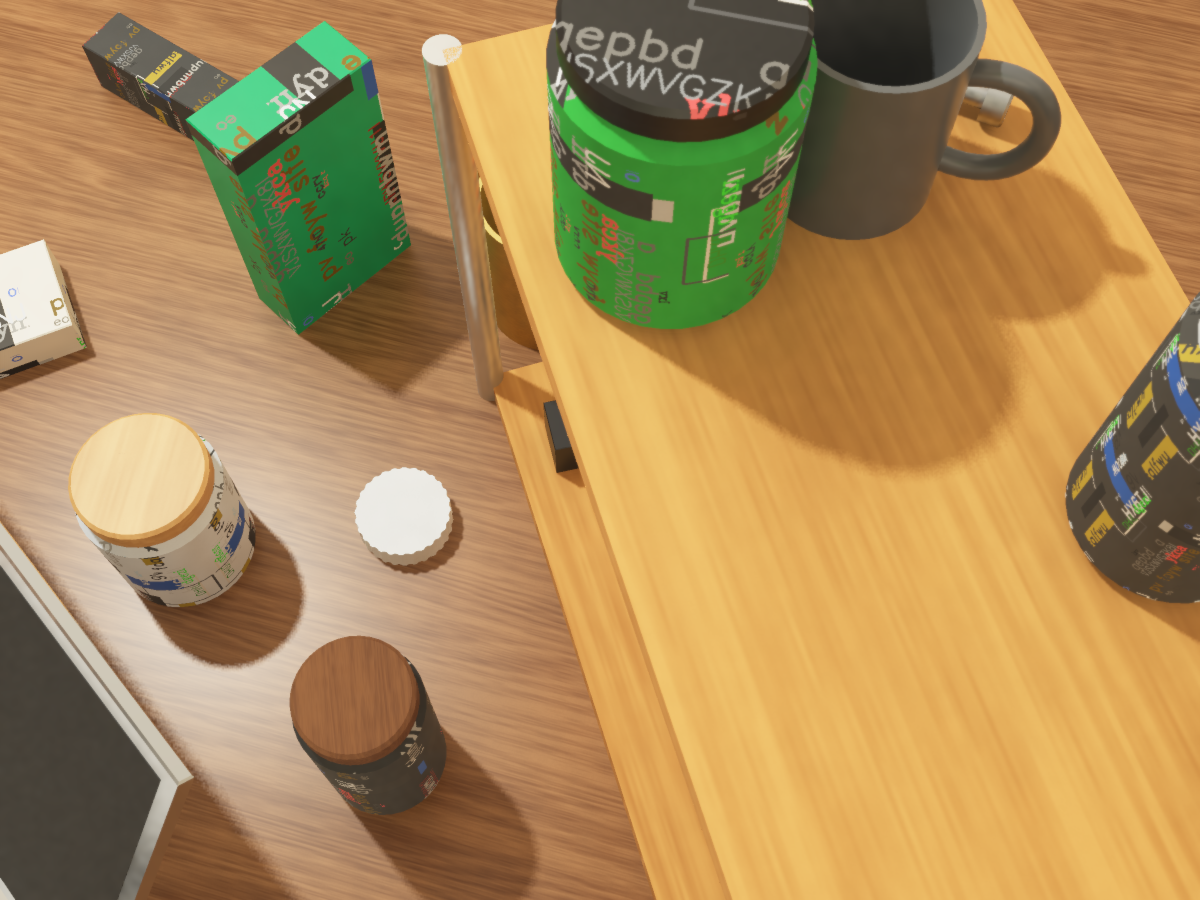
Query: I want to know how far the box at column 305, row 175 is from the camera.
Options: 76.6 cm | 40.1 cm
Result: 76.6 cm
Query: Checking: how far is the surface at column 382, row 101 from my camera right now?
Options: 56.8 cm | 95.3 cm
Result: 95.3 cm
Query: Which of the two, the jar at column 162, row 509 or the mug at column 901, row 129, is further from the camera?
Options: the mug | the jar
Result: the jar
Query: Looking at this photo, what's the depth of the surface at column 534, row 682?
Options: 44.9 cm | 77.3 cm
Result: 77.3 cm
Query: Give the depth of the surface at column 557, row 523 relative to the camera.
Options: 48.3 cm | 79.7 cm
Result: 79.7 cm
